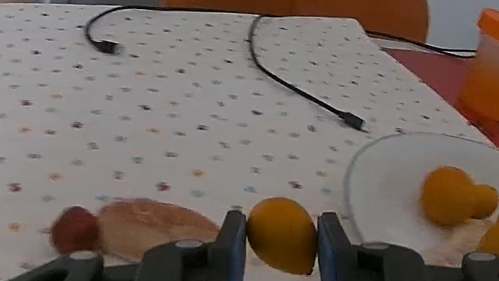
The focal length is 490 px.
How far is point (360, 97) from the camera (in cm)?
47.2
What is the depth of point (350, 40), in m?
0.613
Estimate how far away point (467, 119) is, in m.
0.512
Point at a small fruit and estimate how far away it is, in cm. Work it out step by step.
Pixel: (280, 227)
Endpoints: (281, 197), (281, 270)
Apparent span = 270 - 197 = 73 px
Physical span ~ 2.2 cm
Depth = focal length * physical span / apparent span = 490 * 2.2 / 73 = 14.8 cm
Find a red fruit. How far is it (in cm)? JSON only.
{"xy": [74, 231], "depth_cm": 21.2}
